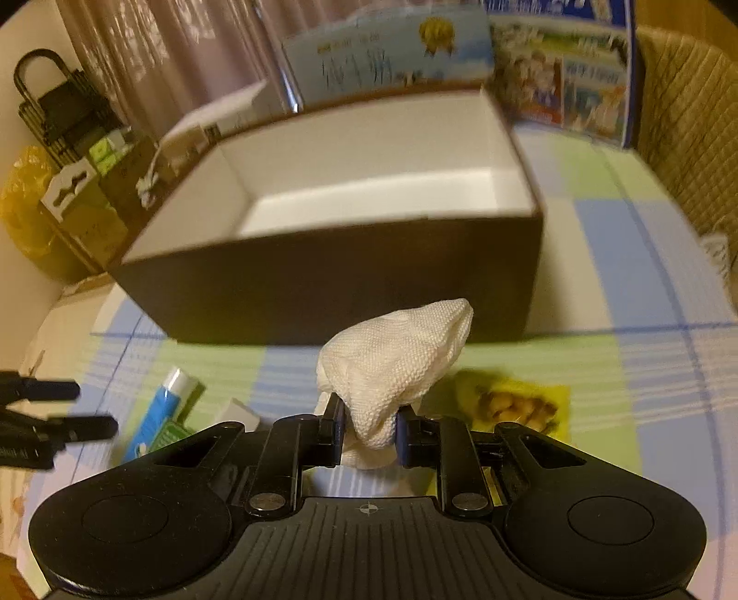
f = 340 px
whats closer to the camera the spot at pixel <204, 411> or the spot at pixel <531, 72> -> spot at pixel <204, 411>
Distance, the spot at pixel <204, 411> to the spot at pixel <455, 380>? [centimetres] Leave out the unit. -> 21.4
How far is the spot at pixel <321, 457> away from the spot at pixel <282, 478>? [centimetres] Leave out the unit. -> 3.0
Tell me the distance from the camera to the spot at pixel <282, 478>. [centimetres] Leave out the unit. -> 6.4
